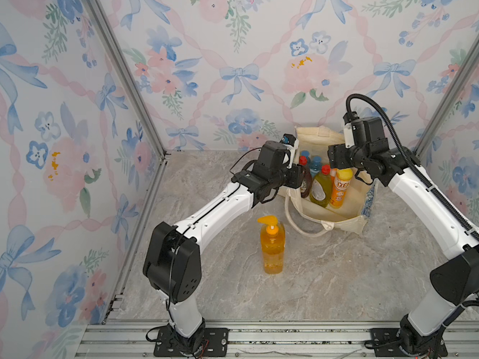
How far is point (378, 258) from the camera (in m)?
0.920
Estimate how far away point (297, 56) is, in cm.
94.4
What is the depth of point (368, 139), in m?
0.603
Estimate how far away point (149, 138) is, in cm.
116.6
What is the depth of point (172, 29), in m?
0.863
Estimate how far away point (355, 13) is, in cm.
83.7
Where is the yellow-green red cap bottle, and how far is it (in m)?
(321, 189), 0.963 m
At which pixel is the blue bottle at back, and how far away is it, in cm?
(314, 166), 100.7 cm
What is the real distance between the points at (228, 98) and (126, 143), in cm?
42.1
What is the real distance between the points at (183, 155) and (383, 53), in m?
0.910
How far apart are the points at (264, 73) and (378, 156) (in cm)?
59.7
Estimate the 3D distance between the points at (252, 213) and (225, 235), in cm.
13.3
